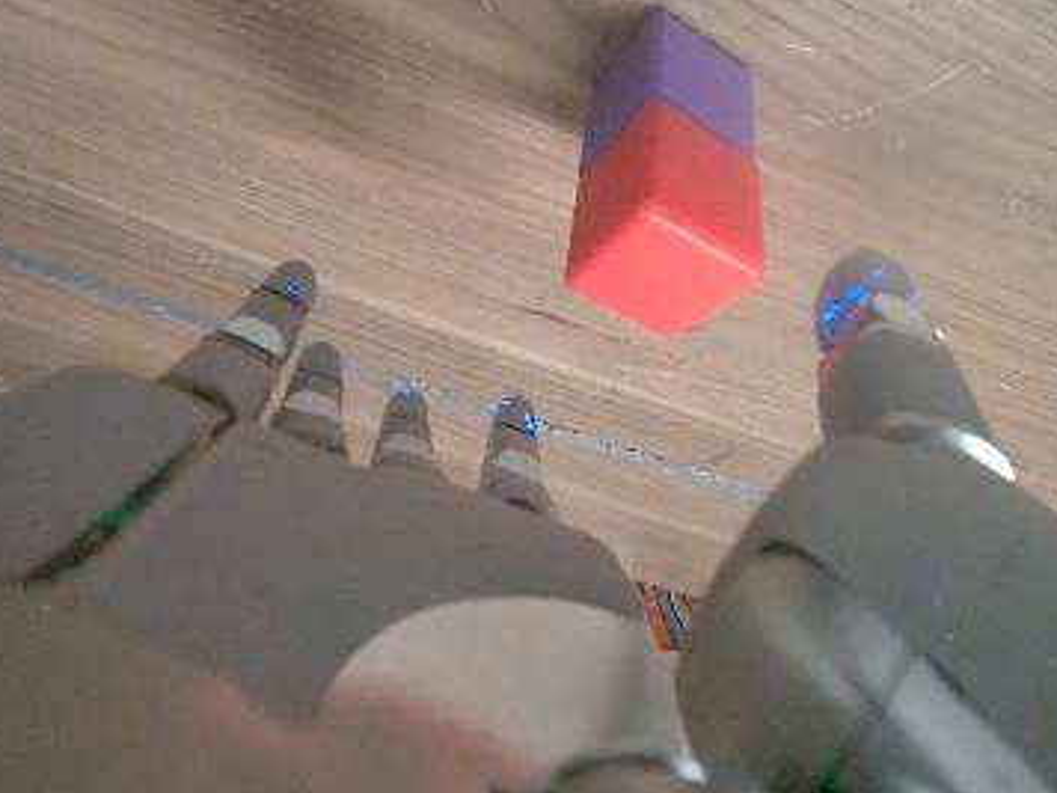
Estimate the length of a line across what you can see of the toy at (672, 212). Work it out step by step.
Real size ≈ 8.9 cm
Edge pixels: (657, 333), (695, 29)
Size in pixels = √((695 − 657)² + (333 − 29)²) = 306 px
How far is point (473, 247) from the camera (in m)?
0.320
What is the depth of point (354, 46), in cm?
24.3
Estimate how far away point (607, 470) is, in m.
0.491
